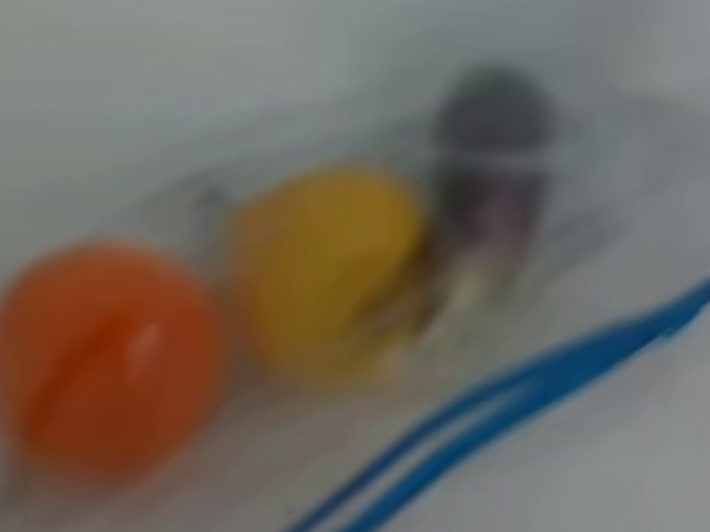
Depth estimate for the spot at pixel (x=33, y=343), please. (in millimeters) 405mm
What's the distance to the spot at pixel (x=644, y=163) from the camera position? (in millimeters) 527mm
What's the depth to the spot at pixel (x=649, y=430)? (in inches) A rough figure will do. 18in
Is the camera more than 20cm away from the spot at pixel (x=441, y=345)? yes
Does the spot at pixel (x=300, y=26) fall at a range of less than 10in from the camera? no
